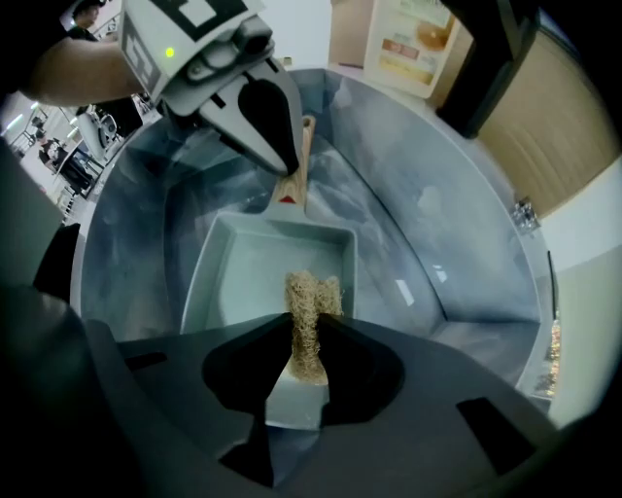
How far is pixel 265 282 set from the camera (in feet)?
0.528

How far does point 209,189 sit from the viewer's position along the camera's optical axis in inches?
8.29

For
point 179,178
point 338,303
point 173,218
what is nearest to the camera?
point 338,303

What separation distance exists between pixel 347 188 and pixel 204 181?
0.248 metres

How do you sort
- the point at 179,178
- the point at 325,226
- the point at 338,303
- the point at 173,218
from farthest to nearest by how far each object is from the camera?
the point at 179,178 > the point at 173,218 > the point at 325,226 > the point at 338,303

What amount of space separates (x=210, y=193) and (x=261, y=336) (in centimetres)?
23.9

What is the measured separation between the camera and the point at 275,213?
154mm

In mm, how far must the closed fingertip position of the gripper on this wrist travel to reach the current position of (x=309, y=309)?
9

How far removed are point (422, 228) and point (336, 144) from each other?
20.8 cm

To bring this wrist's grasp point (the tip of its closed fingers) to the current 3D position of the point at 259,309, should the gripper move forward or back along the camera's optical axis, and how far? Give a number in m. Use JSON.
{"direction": "forward", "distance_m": 0.043}

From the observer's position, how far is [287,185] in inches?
6.05

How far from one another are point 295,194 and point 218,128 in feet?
0.317

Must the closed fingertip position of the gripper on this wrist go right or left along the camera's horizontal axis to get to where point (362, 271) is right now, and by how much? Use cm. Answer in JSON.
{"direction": "right", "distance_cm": 7.4}

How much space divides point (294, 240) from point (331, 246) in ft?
0.151

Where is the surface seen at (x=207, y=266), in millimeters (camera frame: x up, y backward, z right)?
(-24, -141, -112)

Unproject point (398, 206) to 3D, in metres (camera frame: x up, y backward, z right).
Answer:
(0.052, -0.176, 0.121)

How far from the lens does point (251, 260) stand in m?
0.169

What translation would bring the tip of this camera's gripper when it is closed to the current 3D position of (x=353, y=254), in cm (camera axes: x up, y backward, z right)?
(4.4, -3.9, 5.2)

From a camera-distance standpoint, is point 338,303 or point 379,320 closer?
point 338,303

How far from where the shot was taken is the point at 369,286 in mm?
169

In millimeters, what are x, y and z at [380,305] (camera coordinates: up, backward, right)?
(-74, -161, 87)

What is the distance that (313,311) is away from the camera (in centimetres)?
10.4

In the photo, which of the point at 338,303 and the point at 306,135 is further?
the point at 306,135

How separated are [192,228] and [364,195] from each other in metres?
0.268

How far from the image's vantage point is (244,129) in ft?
0.317

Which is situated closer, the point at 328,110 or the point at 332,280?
the point at 332,280

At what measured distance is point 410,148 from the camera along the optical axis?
0.395 feet
